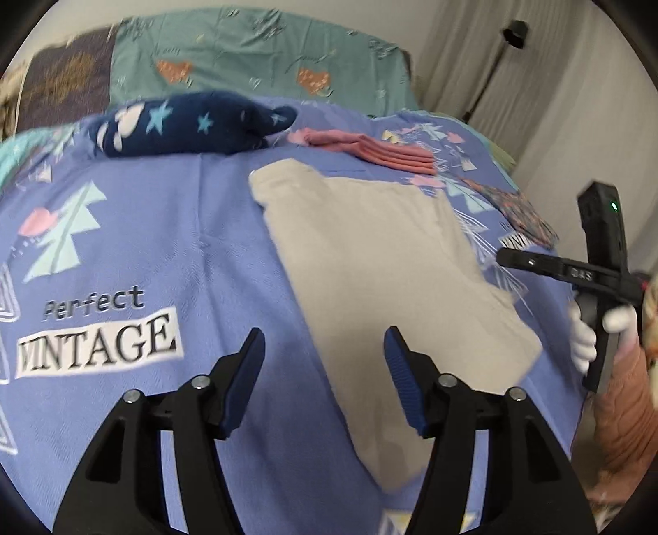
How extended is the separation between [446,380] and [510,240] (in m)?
0.401

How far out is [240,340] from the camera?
0.477 ft

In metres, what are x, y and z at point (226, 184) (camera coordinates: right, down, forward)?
(-0.108, -0.090, 0.250)

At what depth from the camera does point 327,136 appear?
0.455 m

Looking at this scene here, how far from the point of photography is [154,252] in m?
0.173

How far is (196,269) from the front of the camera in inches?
6.74

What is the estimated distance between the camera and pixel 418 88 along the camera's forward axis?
1.146 meters

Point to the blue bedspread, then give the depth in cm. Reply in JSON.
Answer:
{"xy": [164, 230], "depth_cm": 19.0}

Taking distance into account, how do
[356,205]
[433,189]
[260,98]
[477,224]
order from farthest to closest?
[260,98], [433,189], [477,224], [356,205]

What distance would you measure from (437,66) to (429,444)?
70.28 inches

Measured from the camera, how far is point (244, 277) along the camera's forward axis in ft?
0.591

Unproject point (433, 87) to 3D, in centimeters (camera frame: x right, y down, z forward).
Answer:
(67.0, -112.8, 118.0)

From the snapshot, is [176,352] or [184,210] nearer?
[176,352]

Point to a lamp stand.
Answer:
[493, 66]

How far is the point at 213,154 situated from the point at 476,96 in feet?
4.658

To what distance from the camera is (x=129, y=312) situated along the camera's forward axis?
13.2cm

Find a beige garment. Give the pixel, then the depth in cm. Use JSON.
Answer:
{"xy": [382, 263], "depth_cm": 21.3}

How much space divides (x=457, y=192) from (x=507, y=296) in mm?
250

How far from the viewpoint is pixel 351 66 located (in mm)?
891

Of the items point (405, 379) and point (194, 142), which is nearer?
point (405, 379)
